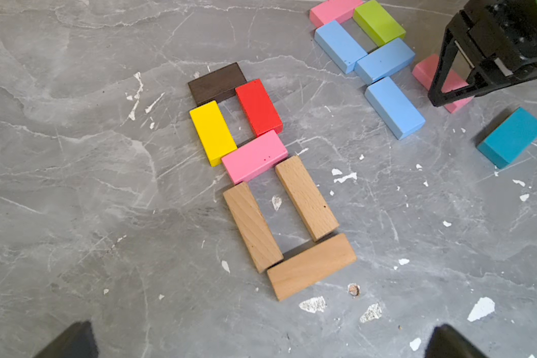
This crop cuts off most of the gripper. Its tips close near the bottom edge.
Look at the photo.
- Say how far the tool tip is from the tan blocks seen at <307, 205>. Give it in centimeters. Tell me briefly.
- About 21.9 cm.
